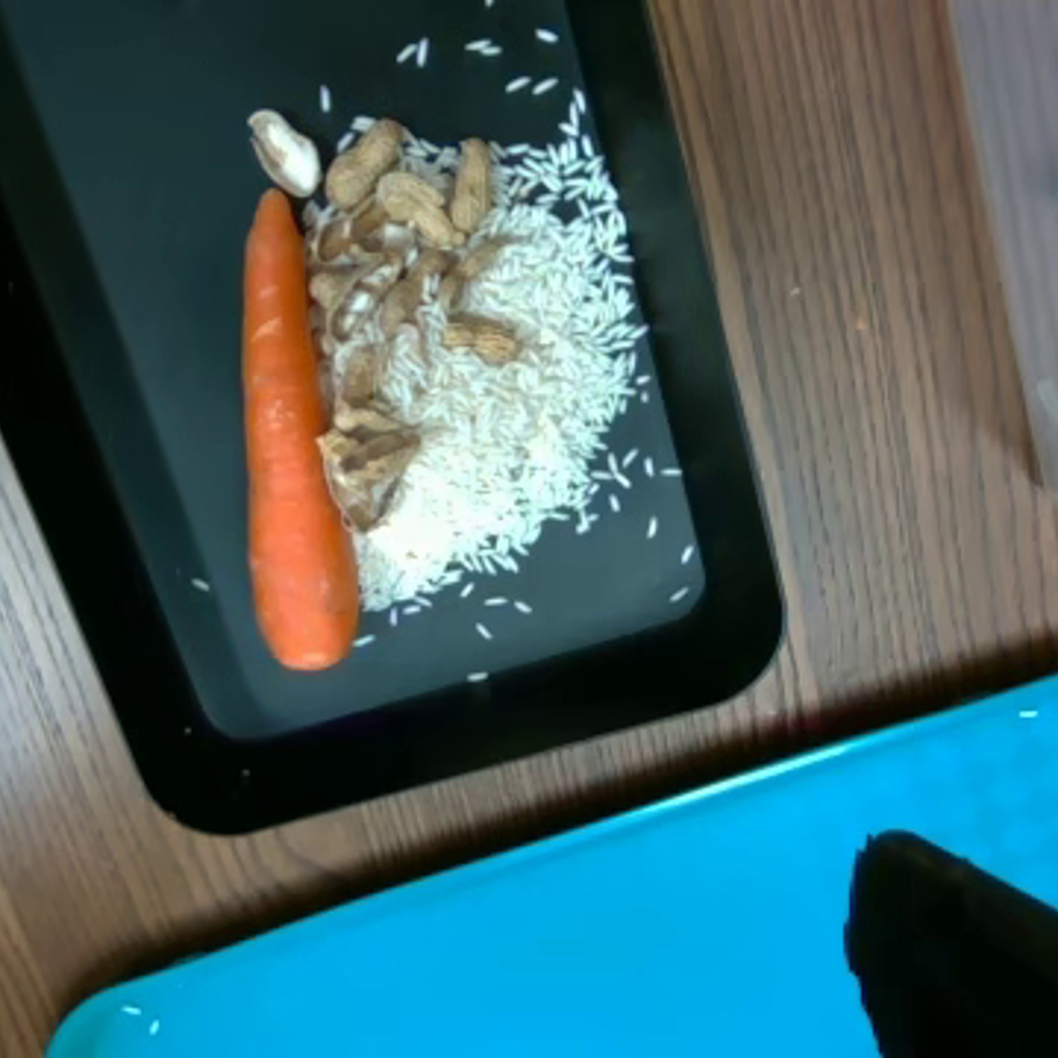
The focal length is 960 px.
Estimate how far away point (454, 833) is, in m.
0.323
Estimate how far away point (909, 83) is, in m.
0.265
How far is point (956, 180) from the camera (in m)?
0.271
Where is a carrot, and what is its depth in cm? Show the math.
Position in the image: (301, 556)
Endpoints: (262, 199), (315, 670)
Size in the image = √((315 - 262)² + (670 - 199)²) = 474 px
True size ≈ 13.2 cm
Depth = focal length × true size / size in the image = 960 × 13.2 / 474 = 26.7 cm
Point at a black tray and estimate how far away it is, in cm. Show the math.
Position in the image: (60, 107)
Endpoints: (2, 426), (697, 237)
Size in the image = √((697 - 2)² + (426 - 237)²) = 720 px
True size ≈ 19.2 cm
Depth = focal length × true size / size in the image = 960 × 19.2 / 720 = 25.6 cm
